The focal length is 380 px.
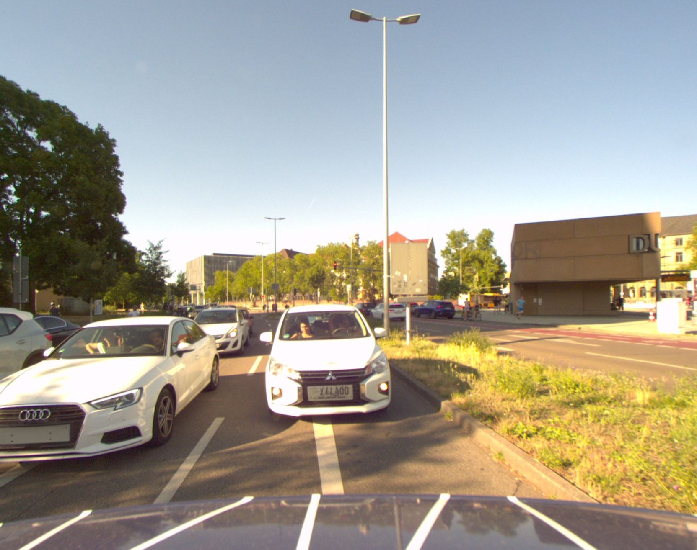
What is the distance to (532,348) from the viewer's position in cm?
1321

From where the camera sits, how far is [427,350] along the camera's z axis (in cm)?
1169

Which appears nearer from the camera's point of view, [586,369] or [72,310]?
[586,369]

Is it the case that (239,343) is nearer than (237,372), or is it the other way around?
(237,372)

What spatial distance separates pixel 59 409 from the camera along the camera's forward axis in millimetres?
3228

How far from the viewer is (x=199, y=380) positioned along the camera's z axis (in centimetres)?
567

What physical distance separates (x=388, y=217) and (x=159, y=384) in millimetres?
11495

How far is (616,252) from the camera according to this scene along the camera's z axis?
98.0ft

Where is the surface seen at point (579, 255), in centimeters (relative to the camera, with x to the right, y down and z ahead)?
(1726, -136, 3066)

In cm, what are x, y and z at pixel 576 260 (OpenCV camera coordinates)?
(1705, -91, 3070)

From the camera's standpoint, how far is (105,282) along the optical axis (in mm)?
19593

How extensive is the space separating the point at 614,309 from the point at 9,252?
4954 centimetres

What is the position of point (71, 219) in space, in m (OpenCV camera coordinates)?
(-20.37, -4.02, 26.63)

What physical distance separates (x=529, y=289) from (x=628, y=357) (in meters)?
25.2

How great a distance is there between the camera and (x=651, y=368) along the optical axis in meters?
9.48

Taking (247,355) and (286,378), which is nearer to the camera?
(286,378)

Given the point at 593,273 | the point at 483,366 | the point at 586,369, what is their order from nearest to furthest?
the point at 483,366 < the point at 586,369 < the point at 593,273

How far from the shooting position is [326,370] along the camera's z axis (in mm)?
4617

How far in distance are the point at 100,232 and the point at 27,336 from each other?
2734 centimetres

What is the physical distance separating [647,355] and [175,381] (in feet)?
41.9

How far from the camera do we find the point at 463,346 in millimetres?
10896

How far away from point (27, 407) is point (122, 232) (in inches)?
1294

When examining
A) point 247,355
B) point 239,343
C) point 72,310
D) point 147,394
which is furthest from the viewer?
point 72,310
